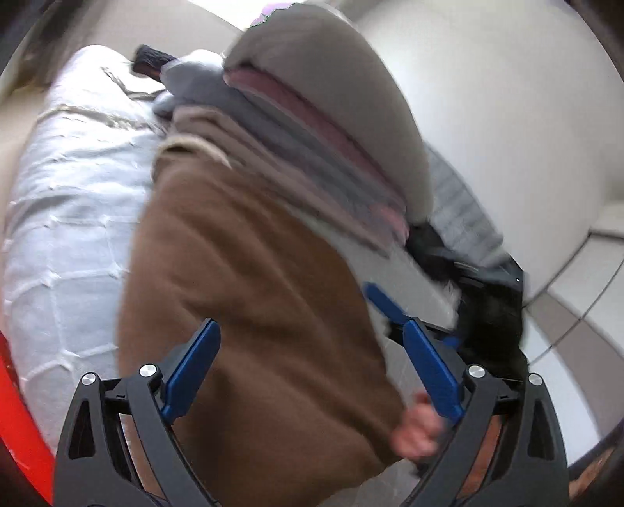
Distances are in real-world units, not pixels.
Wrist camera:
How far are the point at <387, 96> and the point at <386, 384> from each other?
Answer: ~0.571m
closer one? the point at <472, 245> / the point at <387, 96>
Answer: The point at <387, 96>
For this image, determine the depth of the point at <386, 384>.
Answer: ~0.238m
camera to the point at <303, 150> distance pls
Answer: ~0.543m
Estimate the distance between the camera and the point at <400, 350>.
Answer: ~0.492m
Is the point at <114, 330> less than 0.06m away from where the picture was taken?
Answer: Nope
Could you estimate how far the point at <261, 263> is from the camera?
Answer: ~0.210m
